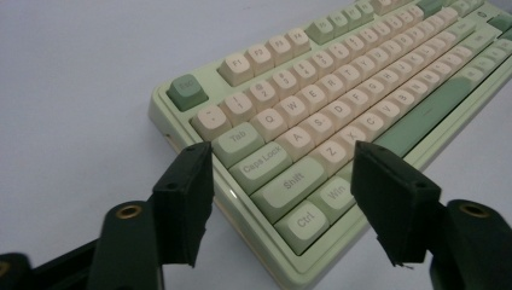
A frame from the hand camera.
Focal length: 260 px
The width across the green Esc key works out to 1.8 centimetres.
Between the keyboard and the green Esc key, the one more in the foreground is the green Esc key.
